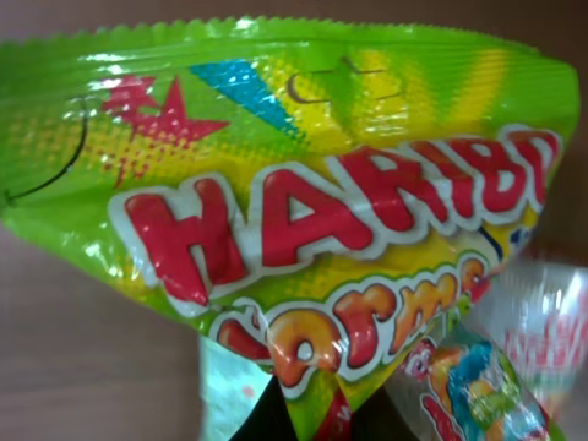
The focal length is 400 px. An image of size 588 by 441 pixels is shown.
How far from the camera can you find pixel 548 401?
0.662ft

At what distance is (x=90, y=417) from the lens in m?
0.25

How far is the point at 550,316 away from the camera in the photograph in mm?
192

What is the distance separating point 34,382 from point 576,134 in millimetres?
394

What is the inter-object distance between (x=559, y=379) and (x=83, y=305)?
27.1 cm

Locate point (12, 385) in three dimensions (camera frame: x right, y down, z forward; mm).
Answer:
(-163, 96, 245)

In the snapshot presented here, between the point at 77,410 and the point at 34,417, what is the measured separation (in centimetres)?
2.3

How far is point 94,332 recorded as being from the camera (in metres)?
0.25

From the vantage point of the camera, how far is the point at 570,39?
26.5 cm

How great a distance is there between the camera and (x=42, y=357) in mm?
245

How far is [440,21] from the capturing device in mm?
252

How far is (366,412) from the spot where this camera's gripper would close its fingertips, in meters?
0.03

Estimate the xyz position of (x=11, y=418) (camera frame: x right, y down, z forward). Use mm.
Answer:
(-165, 116, 247)

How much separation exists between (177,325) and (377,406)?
0.691 feet

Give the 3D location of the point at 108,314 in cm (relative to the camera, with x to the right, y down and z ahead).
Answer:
(-11.0, 5.6, 24.7)

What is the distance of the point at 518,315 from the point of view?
19.8 centimetres

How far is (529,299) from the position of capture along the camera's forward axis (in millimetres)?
195

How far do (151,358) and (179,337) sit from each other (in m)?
0.02

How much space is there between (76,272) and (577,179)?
1.131 ft
